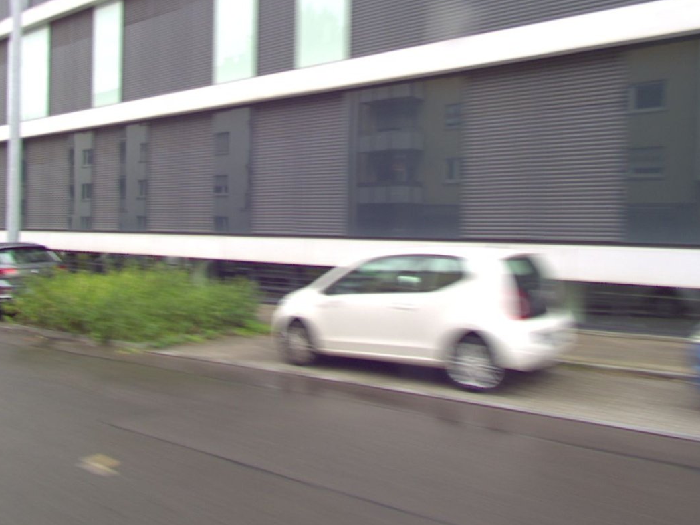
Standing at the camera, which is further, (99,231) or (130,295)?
(99,231)

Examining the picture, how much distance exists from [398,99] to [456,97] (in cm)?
126

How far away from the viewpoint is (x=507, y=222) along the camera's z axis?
11.8 m

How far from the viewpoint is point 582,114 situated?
11.0 metres

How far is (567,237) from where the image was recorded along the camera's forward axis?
11.2 m

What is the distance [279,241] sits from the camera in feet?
47.6

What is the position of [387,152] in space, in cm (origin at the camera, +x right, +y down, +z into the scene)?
(73, -213, 1321)

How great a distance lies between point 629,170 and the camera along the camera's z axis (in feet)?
34.7

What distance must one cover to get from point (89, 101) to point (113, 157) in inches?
86.3

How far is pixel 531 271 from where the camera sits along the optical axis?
23.7 ft

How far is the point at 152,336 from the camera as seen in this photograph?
984 cm

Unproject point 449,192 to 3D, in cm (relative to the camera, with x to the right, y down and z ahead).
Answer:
(181, -126, 1239)

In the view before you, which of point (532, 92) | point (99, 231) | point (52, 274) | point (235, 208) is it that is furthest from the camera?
point (99, 231)

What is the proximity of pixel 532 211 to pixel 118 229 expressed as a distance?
1214 cm

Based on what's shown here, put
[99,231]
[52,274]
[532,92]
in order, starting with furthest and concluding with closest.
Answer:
1. [99,231]
2. [52,274]
3. [532,92]

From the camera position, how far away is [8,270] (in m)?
12.9

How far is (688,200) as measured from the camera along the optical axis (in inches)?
400

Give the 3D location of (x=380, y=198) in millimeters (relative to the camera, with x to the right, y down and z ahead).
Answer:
(577, -1247, 13306)

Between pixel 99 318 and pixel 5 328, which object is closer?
pixel 99 318

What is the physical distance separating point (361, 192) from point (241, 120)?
3.94m

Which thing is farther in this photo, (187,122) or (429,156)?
(187,122)

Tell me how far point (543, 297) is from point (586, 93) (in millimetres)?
5239

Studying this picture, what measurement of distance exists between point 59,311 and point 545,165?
8.65m
